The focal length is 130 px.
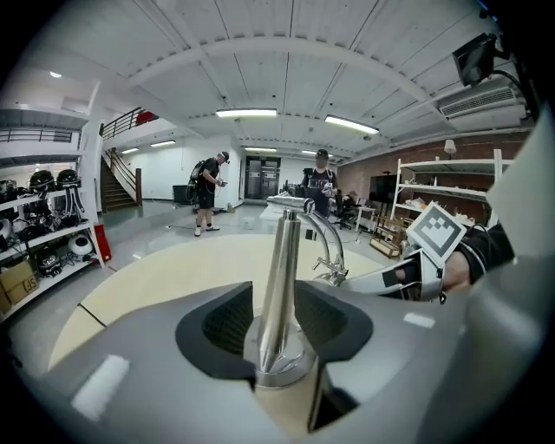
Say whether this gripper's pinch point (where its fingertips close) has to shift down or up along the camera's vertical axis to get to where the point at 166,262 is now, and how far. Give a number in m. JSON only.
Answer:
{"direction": "down", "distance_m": 0.097}

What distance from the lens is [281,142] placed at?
4638 millimetres

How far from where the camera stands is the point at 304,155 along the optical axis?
4.545 meters

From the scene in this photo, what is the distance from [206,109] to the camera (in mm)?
2481

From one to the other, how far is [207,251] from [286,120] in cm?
385.3

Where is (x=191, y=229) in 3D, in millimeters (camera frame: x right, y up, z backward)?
(-1931, -242, -2767)

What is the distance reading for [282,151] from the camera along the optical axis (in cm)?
451.4

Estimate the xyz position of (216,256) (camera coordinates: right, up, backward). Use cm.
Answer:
(-21.9, -14.2, -46.6)

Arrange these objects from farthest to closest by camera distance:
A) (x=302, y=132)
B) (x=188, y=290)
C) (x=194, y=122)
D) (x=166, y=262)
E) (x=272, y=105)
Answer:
(x=302, y=132) > (x=194, y=122) > (x=272, y=105) > (x=166, y=262) > (x=188, y=290)

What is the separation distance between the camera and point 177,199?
3959 millimetres

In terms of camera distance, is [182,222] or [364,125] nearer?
[364,125]

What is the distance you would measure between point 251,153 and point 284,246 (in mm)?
5273

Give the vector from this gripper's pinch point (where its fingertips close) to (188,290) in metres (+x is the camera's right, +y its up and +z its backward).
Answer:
(-0.227, -0.130, -0.168)

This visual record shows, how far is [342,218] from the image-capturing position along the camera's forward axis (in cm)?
404.5

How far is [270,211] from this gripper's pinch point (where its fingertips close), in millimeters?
1266

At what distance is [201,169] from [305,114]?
274.0cm

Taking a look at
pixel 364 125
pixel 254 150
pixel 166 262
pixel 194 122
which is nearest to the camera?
pixel 166 262

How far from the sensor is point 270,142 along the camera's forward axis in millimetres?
4656

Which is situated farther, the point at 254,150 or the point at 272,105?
the point at 254,150

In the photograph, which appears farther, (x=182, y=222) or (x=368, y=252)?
(x=182, y=222)

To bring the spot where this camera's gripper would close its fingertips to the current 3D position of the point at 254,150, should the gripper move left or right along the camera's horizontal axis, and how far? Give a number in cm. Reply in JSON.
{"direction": "left", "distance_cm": 73.1}

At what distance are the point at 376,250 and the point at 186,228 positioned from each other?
4.354 metres

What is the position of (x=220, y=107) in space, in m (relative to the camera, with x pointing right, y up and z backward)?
(-1.284, 2.703, -2.476)

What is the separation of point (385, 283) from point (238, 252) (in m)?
0.492

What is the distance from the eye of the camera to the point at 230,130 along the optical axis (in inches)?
148.11

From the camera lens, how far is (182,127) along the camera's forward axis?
285.5 cm

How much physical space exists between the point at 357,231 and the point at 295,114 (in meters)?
3.752
